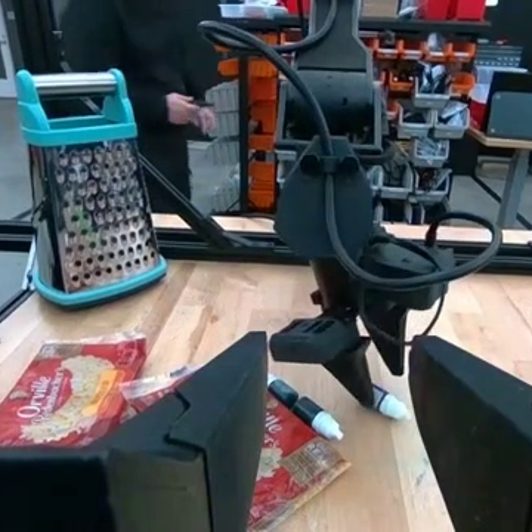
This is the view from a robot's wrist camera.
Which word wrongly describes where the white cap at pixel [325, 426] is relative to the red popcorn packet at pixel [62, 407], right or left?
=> left
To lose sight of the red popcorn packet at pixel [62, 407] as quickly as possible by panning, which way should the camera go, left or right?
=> right
